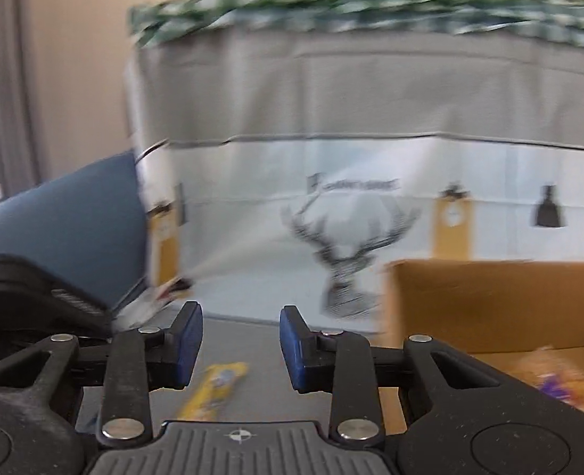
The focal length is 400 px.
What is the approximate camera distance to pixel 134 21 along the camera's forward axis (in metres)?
0.512

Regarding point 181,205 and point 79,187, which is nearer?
point 79,187

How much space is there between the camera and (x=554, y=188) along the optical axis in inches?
20.39

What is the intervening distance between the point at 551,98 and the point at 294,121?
41.9 centimetres

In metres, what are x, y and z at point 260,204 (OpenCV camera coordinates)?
(-0.046, -0.048, 0.581)

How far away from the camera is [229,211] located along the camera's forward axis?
0.588m

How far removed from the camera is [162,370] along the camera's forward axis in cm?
8.7

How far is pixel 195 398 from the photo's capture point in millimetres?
313

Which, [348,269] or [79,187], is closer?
[79,187]

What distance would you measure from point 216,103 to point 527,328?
513 mm

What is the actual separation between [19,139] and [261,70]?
62.7cm

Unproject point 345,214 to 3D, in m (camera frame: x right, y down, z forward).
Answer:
(0.074, -0.031, 0.550)

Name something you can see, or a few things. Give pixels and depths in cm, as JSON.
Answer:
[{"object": "yellow snack bar", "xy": [216, 387], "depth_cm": 34.3}, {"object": "cardboard box", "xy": [506, 289], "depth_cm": 32.9}]

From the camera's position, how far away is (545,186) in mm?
521

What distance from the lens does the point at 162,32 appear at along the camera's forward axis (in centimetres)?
53.1

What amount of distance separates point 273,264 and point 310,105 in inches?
9.31

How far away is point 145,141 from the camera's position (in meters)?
0.526

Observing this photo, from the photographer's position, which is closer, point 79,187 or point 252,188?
point 79,187
